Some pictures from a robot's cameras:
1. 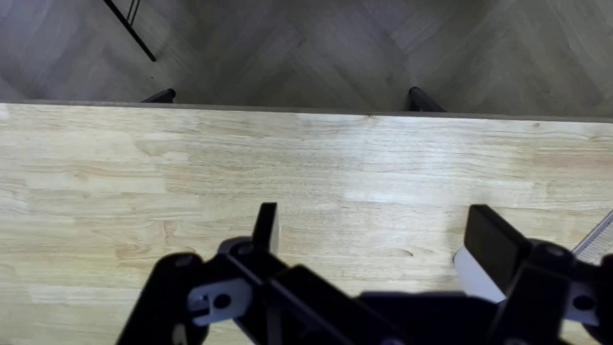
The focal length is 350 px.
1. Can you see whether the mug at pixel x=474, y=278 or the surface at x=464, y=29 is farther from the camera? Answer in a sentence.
The farther one is the surface at x=464, y=29.
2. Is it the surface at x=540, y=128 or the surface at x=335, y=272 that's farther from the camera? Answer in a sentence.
I'd go with the surface at x=335, y=272.
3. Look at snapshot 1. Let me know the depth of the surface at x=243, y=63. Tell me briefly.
Roughly 45.2 inches.
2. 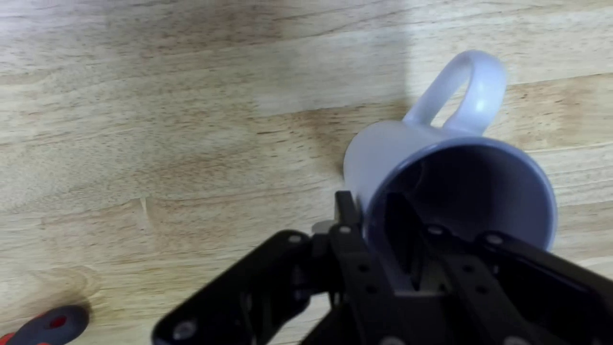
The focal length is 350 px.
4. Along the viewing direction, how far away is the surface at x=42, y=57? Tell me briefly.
Maybe 9.8 inches.
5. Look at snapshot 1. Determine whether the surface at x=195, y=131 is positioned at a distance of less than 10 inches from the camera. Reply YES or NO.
NO.
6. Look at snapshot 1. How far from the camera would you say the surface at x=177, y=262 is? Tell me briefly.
Depth: 4.1 inches.
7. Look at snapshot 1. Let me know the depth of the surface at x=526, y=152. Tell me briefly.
Approximately 19.9 inches.
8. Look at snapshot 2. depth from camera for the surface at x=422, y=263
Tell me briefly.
Roughly 4.9 inches.
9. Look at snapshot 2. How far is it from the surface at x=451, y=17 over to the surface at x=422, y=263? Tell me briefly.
Estimated: 7.7 inches.
